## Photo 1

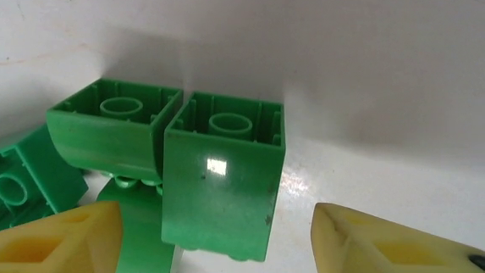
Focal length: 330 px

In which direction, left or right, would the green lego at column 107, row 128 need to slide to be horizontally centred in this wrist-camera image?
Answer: Right.
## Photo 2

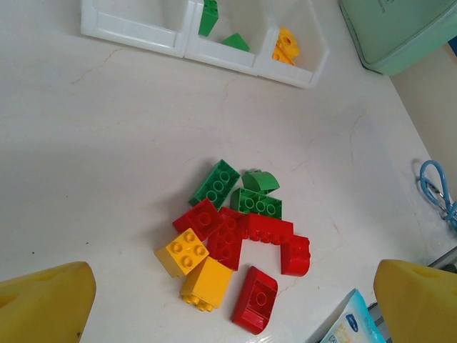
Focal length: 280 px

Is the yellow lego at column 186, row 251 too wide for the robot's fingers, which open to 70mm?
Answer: No.
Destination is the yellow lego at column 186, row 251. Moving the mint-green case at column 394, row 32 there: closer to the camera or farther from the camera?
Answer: Closer.
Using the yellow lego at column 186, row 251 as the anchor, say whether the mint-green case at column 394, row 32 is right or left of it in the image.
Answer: Right.
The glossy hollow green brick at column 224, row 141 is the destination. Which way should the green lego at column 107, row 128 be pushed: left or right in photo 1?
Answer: Right.
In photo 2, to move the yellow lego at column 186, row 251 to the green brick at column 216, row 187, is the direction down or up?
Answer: Up.
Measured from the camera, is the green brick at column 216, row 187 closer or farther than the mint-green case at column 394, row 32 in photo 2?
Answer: Closer.
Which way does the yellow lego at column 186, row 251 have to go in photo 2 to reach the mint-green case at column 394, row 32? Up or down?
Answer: Up.
